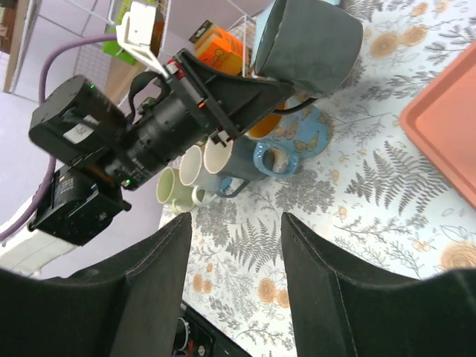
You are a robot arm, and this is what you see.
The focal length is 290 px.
**Question:** If the gripper swept sideways toward the dark mug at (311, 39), which of its sides, left or right, would the gripper reach last, as seen from the camera?
**Answer:** Right

**Question:** Would the dark mug have to move leftward in the picture to reach its centre?
**Answer:** Yes

